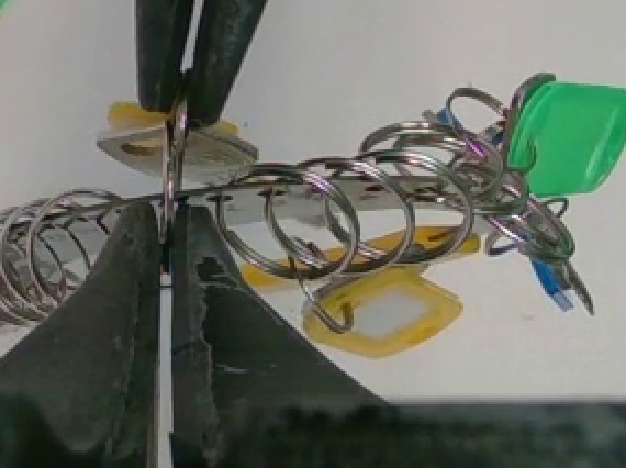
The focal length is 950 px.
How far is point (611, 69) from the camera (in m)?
0.368
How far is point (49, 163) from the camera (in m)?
0.477
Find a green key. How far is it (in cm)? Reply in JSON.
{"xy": [578, 124], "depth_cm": 17.8}
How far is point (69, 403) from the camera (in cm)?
7.5
